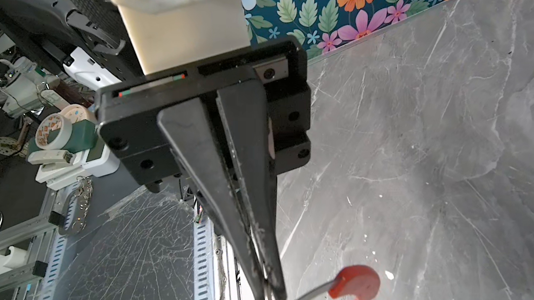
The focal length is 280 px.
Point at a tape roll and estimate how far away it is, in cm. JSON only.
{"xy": [55, 122], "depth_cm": 72.6}
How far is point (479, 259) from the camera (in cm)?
38.4
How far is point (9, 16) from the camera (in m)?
0.300
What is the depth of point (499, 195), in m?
0.413
